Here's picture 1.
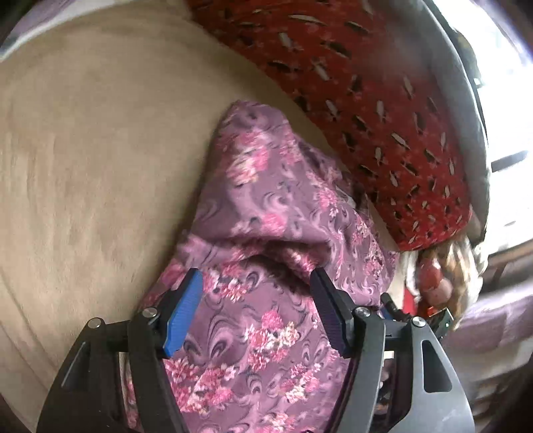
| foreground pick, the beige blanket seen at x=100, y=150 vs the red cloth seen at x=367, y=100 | the beige blanket |
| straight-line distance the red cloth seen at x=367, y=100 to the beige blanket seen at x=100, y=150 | 40.1 centimeters |
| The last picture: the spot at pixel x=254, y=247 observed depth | 15.5 centimeters |
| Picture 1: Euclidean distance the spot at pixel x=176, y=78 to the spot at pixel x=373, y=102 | 33.0 centimeters |
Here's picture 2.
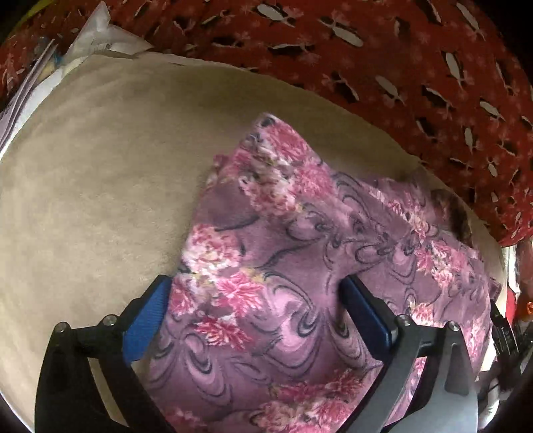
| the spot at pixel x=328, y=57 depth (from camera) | 16.0 centimeters |
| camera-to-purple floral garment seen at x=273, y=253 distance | 9.3 centimeters |
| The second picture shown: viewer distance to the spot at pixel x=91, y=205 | 9.6 centimeters |
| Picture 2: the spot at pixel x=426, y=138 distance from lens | 18.4 centimeters |
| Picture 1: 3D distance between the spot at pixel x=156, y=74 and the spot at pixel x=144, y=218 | 14.8 centimeters |
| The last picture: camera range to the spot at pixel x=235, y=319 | 8.2 centimeters |
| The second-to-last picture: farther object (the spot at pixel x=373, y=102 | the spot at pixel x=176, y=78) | the spot at pixel x=373, y=102 |
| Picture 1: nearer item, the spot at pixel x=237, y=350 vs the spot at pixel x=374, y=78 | the spot at pixel x=237, y=350 |
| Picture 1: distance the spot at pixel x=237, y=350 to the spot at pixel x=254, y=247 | 8.2 centimeters |
